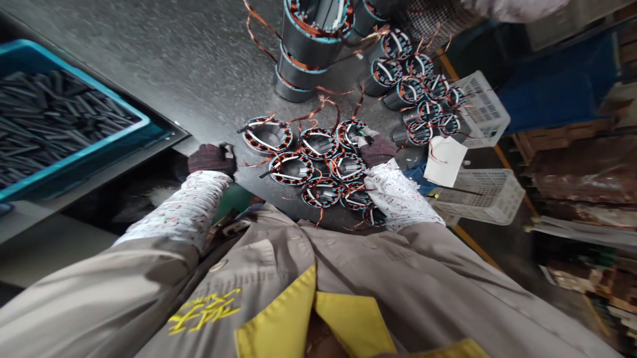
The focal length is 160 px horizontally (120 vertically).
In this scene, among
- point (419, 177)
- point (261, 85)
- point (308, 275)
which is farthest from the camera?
point (419, 177)

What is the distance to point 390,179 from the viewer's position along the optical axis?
36.4 cm

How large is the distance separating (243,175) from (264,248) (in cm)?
30.0

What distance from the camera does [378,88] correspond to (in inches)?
21.26

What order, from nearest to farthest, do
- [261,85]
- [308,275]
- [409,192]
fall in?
[308,275]
[409,192]
[261,85]

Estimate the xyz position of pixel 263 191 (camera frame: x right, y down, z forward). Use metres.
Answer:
(-0.155, 0.045, 0.456)

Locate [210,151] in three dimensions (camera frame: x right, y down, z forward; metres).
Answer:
(-0.238, -0.085, 0.352)

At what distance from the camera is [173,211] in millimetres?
227

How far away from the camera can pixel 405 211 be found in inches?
12.63

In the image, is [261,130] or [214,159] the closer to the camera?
[214,159]

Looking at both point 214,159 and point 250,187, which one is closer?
point 214,159

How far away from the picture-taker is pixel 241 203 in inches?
44.09

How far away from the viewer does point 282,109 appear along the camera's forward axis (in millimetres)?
458

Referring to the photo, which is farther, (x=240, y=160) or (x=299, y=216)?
(x=299, y=216)

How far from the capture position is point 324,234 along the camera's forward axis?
0.30m

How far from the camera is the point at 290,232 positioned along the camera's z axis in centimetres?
30.9

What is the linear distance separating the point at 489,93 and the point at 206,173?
1895 mm

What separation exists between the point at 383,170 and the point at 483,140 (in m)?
1.42

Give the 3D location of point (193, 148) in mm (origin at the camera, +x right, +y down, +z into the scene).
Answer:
(-308, -105, 392)

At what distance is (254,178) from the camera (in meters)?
0.45

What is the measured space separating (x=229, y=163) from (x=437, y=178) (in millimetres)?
735

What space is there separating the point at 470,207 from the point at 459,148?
2.590 feet

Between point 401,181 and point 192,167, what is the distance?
48.5cm
